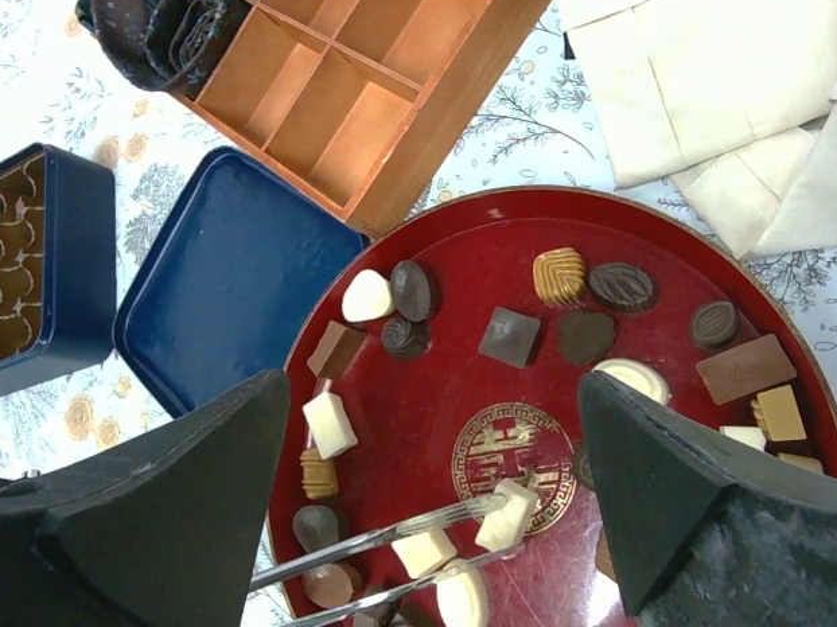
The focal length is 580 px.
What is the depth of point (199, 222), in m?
0.46
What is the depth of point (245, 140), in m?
0.39
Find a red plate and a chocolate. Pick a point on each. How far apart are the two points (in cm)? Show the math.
Red plate: pixel (464, 421), depth ≈ 32.9 cm
Chocolate: pixel (622, 287), depth ≈ 29.2 cm
Offset across the image ≈ 10.7 cm
Depth offset = 32.9 - 29.2 = 3.7 cm
Distance = √(offset across the image² + depth offset²) = √(10.7² + 3.7²) = 11.3 cm
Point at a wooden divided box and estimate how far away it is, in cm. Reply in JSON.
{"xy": [369, 42], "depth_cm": 38.8}
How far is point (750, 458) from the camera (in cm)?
8.7
